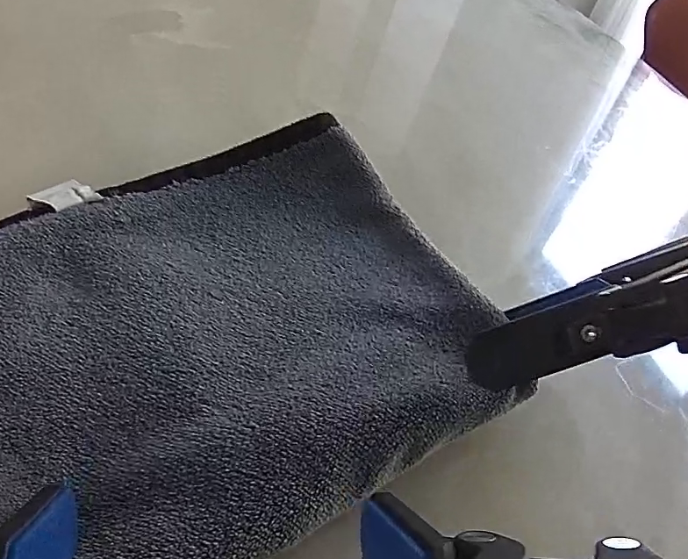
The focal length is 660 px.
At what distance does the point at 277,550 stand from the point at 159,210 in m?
0.131

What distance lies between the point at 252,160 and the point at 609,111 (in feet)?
1.281

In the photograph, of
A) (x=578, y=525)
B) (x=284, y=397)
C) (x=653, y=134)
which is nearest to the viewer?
(x=284, y=397)

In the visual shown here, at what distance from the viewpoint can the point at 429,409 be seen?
0.206 m

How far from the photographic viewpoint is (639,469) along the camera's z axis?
10.12 inches

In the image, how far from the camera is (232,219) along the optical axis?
24.2cm

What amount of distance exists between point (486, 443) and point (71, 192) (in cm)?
18.4

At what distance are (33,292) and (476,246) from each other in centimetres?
21.2

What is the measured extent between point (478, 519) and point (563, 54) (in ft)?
1.678

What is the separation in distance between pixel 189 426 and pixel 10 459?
0.053 metres

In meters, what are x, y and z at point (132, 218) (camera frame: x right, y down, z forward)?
(-0.076, -0.023, 0.225)

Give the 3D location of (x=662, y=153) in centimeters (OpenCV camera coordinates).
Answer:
(27.7, -11.3, 50.6)

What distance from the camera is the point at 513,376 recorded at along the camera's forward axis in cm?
20.2

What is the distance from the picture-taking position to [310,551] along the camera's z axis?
182 mm

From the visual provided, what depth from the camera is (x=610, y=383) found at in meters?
0.288

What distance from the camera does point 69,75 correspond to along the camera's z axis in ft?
1.034

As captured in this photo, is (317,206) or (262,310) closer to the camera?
(262,310)

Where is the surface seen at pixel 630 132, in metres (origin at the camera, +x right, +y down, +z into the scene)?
(0.249, -0.129, 0.511)

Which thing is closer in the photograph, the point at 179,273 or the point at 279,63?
the point at 179,273

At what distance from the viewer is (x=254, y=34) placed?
1.327ft

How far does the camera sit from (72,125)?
0.285 meters

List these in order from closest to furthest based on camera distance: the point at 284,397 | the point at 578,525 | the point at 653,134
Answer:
1. the point at 284,397
2. the point at 578,525
3. the point at 653,134

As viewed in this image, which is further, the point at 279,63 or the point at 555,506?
the point at 279,63
